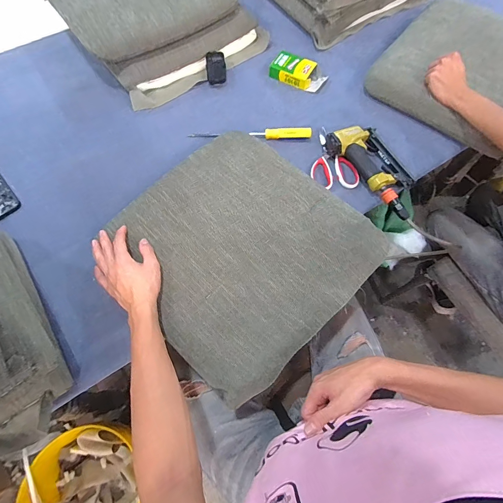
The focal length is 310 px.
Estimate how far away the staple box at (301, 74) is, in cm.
86.3
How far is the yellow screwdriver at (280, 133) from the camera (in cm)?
77.4
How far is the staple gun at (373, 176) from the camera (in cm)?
72.2
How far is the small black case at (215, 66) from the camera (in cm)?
87.5
